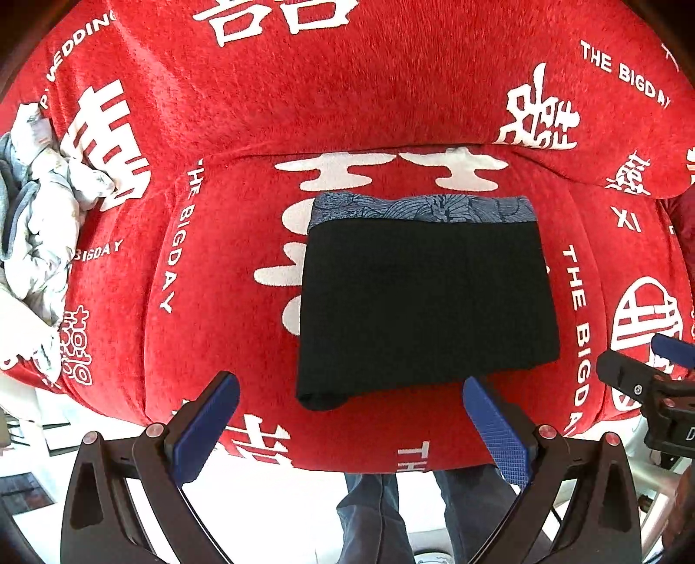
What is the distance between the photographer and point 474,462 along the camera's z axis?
30.0 cm

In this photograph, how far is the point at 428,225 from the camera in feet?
0.848

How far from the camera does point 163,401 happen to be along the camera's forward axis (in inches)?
12.94

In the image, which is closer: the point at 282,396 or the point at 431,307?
the point at 431,307

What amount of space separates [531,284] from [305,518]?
105.6cm

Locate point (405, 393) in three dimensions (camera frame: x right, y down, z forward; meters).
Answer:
(0.065, 0.114, 0.296)

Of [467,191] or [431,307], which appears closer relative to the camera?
[431,307]

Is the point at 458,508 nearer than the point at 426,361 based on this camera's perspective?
No

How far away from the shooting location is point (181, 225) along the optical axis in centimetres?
38.6

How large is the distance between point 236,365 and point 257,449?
0.127 metres

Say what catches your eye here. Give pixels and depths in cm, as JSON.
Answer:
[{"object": "red printed plush sofa cover", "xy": [391, 100], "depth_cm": 29.3}]

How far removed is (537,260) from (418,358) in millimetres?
173

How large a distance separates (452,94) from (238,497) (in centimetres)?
131.8

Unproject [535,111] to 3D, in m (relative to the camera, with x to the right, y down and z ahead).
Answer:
(0.295, -0.294, 0.271)

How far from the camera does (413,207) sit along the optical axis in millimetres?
259

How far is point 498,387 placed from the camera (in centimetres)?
28.8

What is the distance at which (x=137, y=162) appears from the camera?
1.274 ft

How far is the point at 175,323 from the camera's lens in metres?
0.336
